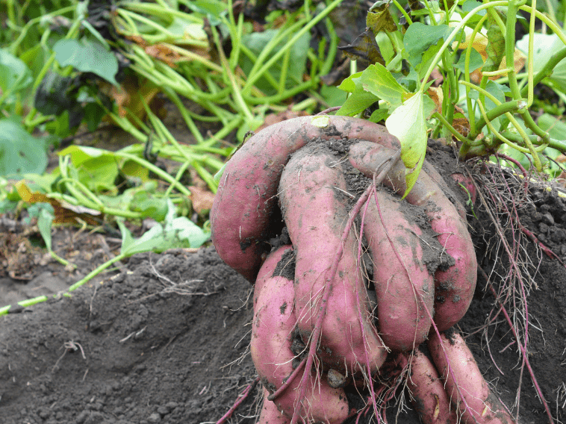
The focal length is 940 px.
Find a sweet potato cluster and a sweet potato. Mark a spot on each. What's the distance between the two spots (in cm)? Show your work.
Sweet potato cluster: at (349, 295), depth ≈ 61.5 cm
Sweet potato: at (319, 255), depth ≈ 61.8 cm
Gap across the image ≈ 3.3 cm
Depth gap = 61.8 - 61.5 = 0.3 cm
Distance = √(gap across the image² + depth gap²) = √(3.3² + 0.3²) = 3.3 cm
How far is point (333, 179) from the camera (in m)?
0.643
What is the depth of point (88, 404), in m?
0.798
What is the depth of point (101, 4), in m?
1.211
